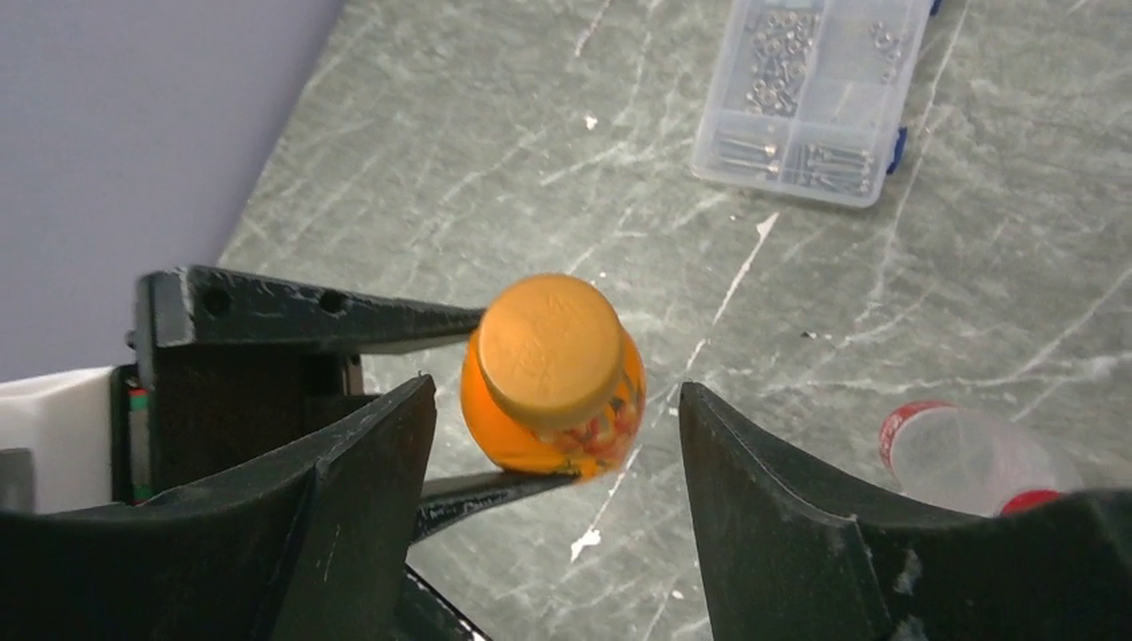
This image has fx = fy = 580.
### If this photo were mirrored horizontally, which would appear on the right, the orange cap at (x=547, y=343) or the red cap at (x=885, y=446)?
The orange cap.

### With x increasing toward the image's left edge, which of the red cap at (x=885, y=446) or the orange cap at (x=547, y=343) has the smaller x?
The red cap.

